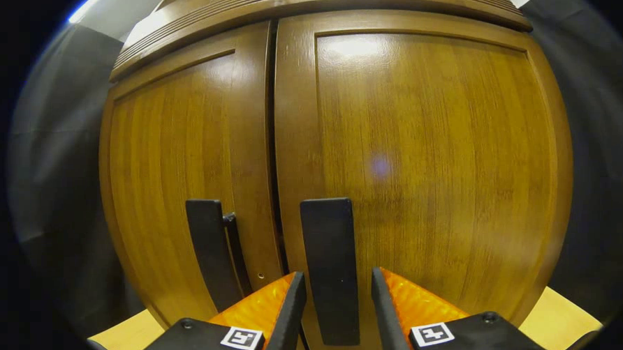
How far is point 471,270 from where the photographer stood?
136mm

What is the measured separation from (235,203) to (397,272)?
144mm

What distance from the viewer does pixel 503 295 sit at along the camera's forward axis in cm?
12.8

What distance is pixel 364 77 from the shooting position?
0.148 meters

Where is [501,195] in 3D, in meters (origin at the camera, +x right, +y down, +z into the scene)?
(0.149, 0.019, 0.129)

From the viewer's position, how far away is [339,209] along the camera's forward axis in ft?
0.422

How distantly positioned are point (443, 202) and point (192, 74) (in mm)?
255

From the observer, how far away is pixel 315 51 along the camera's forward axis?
154 mm

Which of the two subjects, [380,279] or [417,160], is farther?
[417,160]

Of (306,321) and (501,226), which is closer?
(501,226)

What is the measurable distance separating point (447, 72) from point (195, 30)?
250 millimetres

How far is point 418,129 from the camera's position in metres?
0.142

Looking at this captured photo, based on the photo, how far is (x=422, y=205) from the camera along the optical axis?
14.4cm

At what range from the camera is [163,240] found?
191mm

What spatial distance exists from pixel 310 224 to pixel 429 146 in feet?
0.337

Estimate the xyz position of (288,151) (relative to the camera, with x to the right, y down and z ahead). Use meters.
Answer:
(-0.017, -0.019, 0.162)

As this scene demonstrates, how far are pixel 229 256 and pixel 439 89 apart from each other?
0.208 metres

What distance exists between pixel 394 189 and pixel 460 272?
0.104 metres

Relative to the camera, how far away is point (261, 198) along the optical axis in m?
0.168

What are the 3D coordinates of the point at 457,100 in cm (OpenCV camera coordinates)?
(10.9, -6.6, 13.3)
